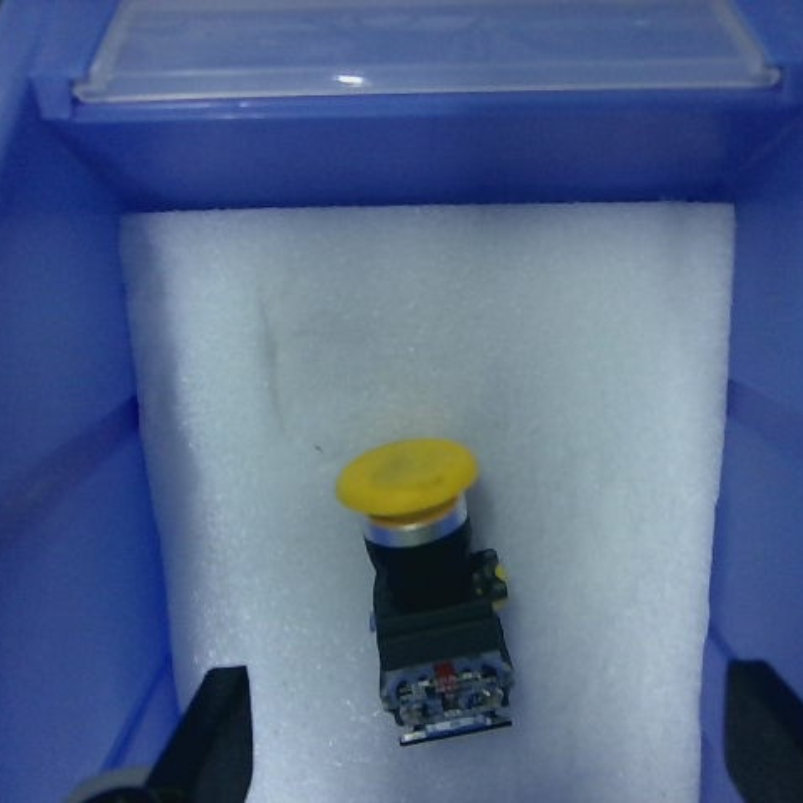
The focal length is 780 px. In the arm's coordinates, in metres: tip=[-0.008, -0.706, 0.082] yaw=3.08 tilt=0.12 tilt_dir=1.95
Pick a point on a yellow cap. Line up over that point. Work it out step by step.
Yellow cap: at (407, 477)
Spot straight below the gripper: (459, 580)
Error right in the picture ≈ -0.013 m
Error up in the picture ≈ 0.028 m
Picture right, in the arm's axes = (cos(yaw), sin(yaw)) = (cos(3.08), sin(3.08)) = (-0.998, 0.062)
Picture up, in the arm's axes = (-sin(yaw), cos(yaw)) = (-0.062, -0.998)
Move = error right × picture right + error up × picture up = -0.013 × (-0.998, 0.062) + 0.028 × (-0.062, -0.998) = (0.011, -0.029) m
Goal = tip + move = (-0.008, -0.706) + (0.011, -0.029) = (0.003, -0.735) m
Length of the move = √(0.011² + (-0.029)²) = 0.031 m
Lined up already (within 0.02 m)? 0.031 ≥ 0.02, so no
